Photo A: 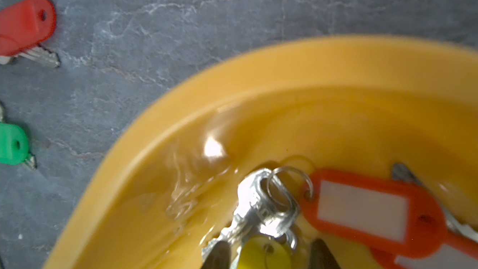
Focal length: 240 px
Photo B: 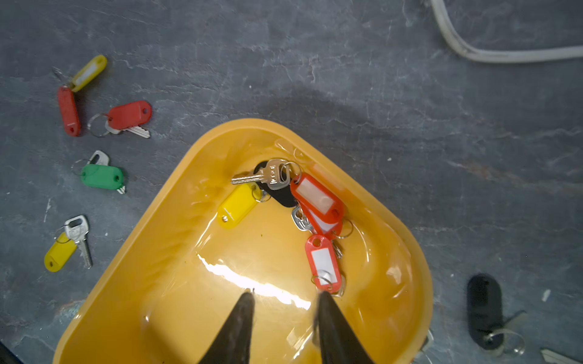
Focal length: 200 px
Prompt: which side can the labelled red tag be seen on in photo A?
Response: left

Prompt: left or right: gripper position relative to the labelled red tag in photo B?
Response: right

